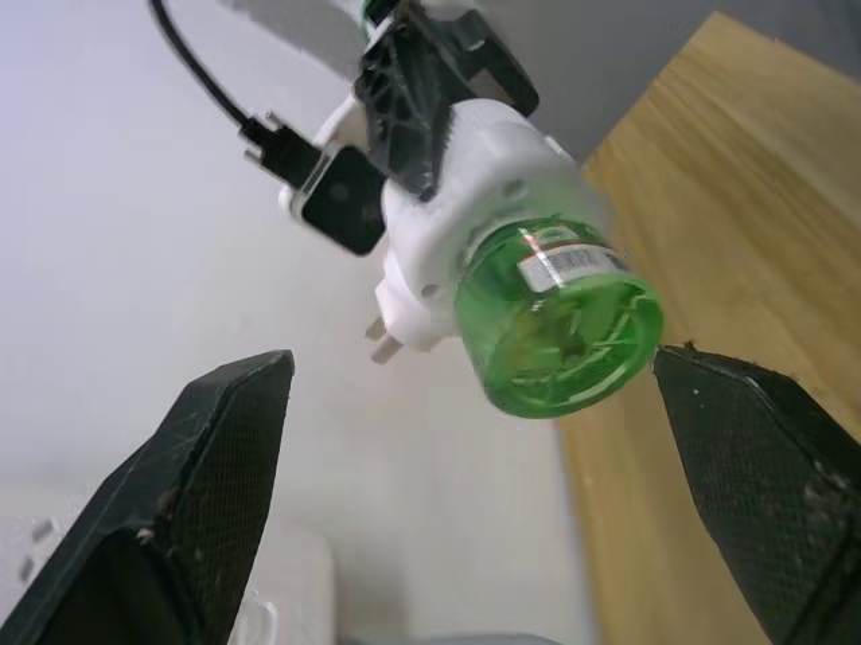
Input: Quick check: width of the small green bottle at pixel (x=557, y=319)? Tell me briefly.
Output: For the small green bottle at pixel (x=557, y=319), the width is 38 mm.
